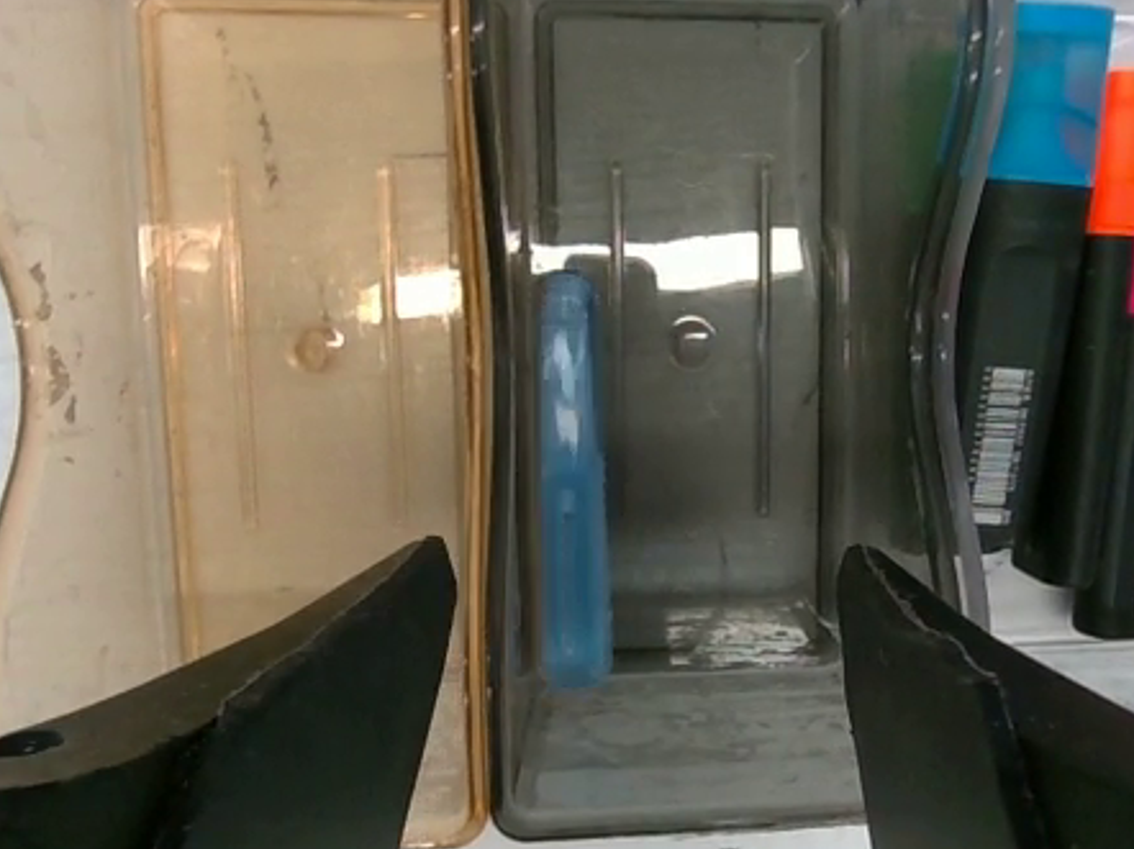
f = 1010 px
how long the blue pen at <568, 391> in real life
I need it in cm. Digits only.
8.3
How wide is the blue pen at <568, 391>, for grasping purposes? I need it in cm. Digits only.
1.3
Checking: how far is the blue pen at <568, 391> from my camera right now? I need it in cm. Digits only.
19.6
